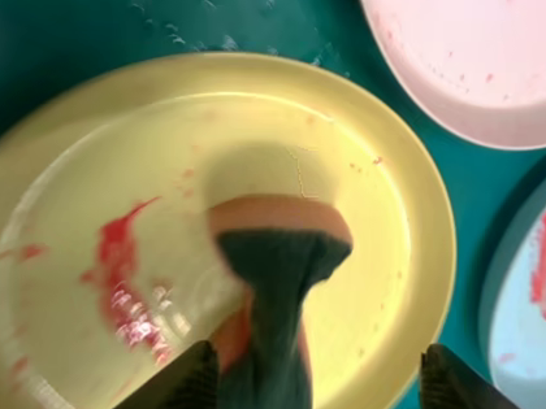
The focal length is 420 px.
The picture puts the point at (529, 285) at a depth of 22.6 centimeters.
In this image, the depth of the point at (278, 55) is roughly 15.1 centimeters.
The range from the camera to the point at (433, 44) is 16.4 centimeters.
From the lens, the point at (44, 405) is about 17.0 centimeters away.
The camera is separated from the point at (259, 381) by 15.6 centimeters.
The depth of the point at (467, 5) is 16.1 centimeters.
